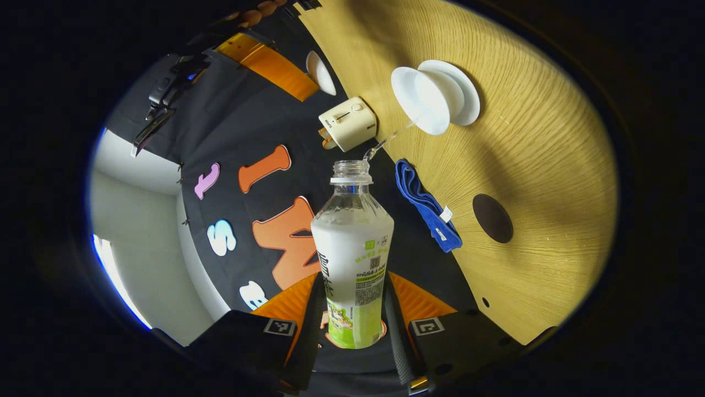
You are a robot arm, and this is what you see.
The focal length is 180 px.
How far are pixel (368, 309) and the dark coaster at pixel (492, 218) from each other? Reply in plain English. -> Looks like 257 mm.
Give the depth of pixel (368, 309) relative to the camera. Reply in plain English. -> Roughly 113 mm from the viewpoint.
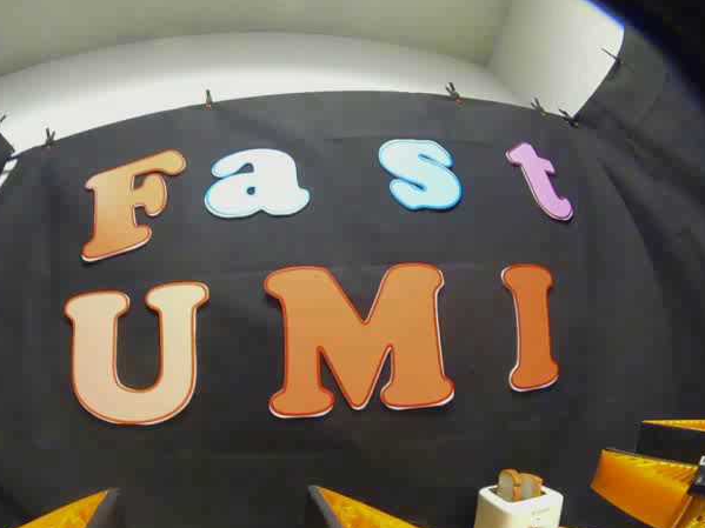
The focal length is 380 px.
How far are pixel (347, 519) and pixel (11, 282) from each other? Reply in plain English. -> Looks like 891 mm.
Give the depth of pixel (30, 115) relative to the camera. Reply in plain English. -> Roughly 1018 mm from the viewpoint.
